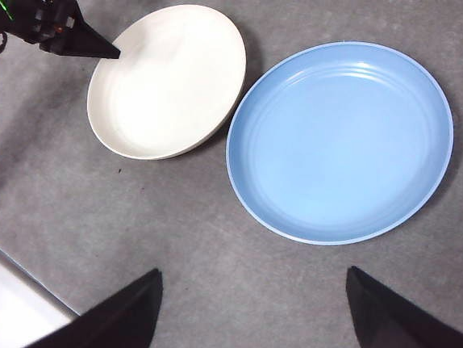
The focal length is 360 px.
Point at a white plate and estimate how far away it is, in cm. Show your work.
Location: (163, 81)
Edge pixels: (105, 146), (230, 20)
Size in the image = √((230 - 105)² + (146 - 20)²) = 177 px
True size ≈ 19.8 cm
Distance = focal length · true size / size in the image = 360 · 19.8 / 177 = 40.3 cm
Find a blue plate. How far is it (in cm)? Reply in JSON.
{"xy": [340, 141], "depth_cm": 34.4}
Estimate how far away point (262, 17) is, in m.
0.431
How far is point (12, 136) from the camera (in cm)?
50.4
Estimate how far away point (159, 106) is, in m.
0.428
